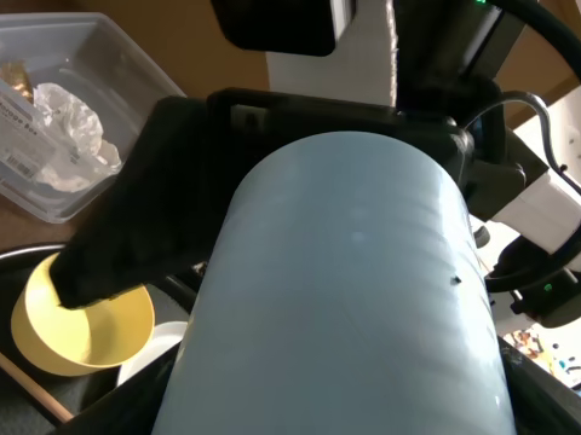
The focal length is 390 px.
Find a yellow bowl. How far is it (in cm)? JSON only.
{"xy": [76, 342], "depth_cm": 37.0}
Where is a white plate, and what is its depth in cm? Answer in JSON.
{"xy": [167, 332], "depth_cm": 46.4}
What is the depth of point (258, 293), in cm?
6.8
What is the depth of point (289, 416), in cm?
5.3
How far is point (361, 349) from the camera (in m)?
0.059
